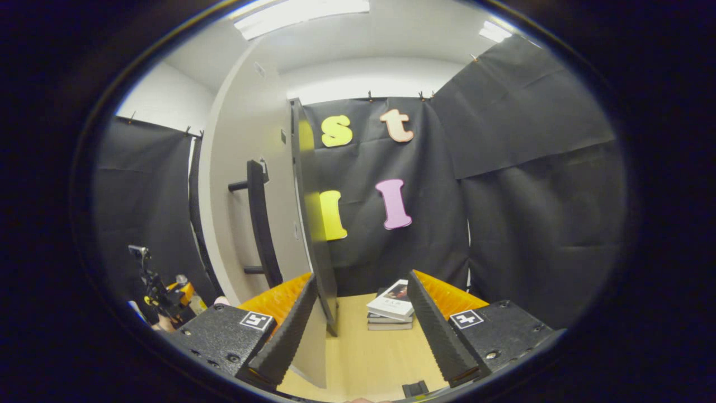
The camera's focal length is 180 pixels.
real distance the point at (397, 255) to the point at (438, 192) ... 45 centimeters
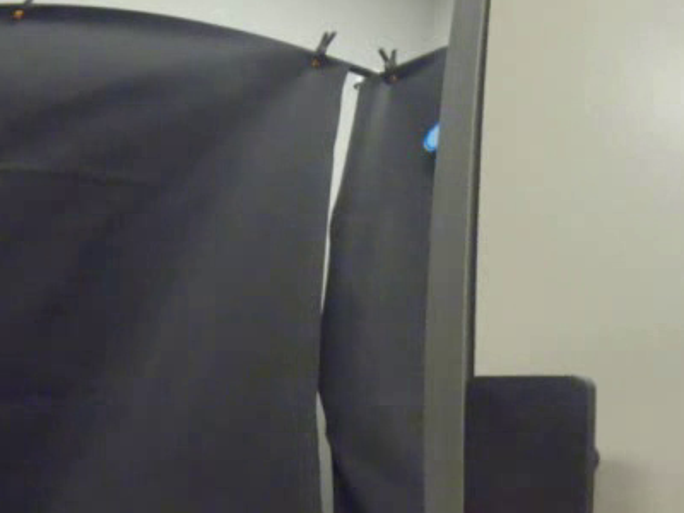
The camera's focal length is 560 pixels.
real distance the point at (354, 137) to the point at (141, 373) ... 63 centimeters
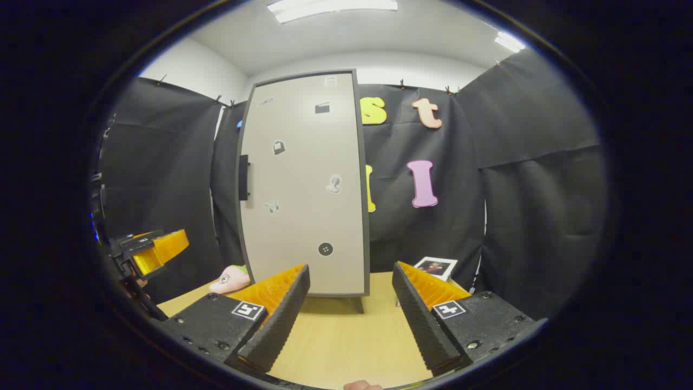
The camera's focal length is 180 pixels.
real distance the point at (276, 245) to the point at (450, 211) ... 87 centimeters
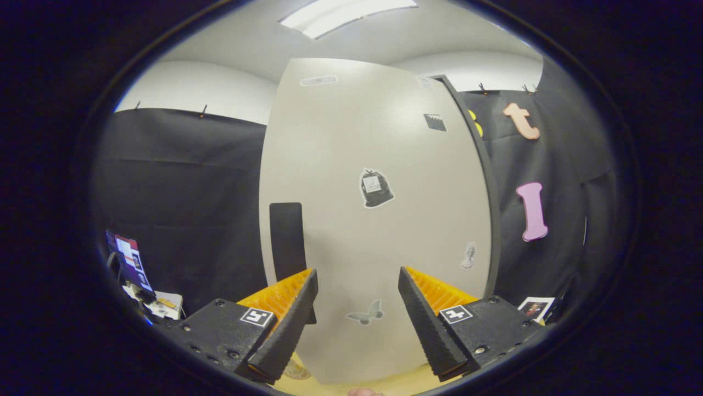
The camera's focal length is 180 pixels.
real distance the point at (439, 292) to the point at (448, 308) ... 3 centimeters
